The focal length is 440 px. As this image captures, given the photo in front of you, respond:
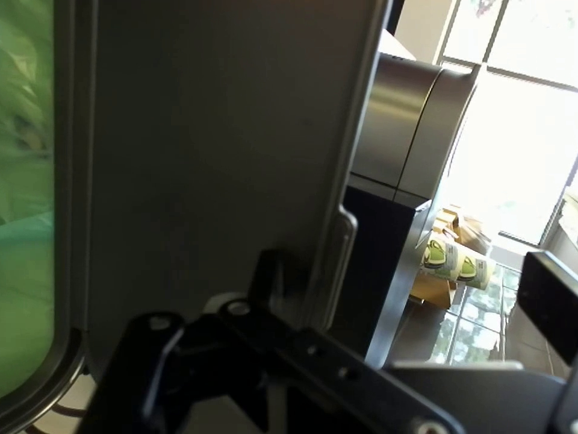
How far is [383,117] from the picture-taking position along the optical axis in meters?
0.403

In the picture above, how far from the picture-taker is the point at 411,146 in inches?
15.48

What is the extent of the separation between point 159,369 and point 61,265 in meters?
0.142

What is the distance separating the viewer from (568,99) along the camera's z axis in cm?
305.1

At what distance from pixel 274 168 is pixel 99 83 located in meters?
0.081

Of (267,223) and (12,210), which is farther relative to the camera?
(12,210)

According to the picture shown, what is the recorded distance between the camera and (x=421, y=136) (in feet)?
1.274

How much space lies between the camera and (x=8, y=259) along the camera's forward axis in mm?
217

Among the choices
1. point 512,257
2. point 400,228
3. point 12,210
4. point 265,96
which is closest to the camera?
point 265,96

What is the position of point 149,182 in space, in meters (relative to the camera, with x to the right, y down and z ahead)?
(-0.055, -0.013, 0.178)

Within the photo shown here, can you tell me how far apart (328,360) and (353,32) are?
0.089 m

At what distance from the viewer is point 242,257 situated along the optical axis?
166 mm

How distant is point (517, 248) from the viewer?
3293mm

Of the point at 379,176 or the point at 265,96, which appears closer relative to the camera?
the point at 265,96

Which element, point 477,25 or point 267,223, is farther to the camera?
point 477,25

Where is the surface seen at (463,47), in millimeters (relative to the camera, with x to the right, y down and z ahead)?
(1355, -1314, 3345)

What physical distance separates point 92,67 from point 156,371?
0.428 ft

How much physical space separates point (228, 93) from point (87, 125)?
0.071 metres

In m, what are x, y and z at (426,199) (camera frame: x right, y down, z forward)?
(0.121, -0.016, 0.381)

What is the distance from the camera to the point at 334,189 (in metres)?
0.141

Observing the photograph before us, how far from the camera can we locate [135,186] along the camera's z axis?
0.182 meters

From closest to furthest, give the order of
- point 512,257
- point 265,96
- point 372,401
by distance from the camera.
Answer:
point 372,401, point 265,96, point 512,257

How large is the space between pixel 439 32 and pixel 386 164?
3.428 m
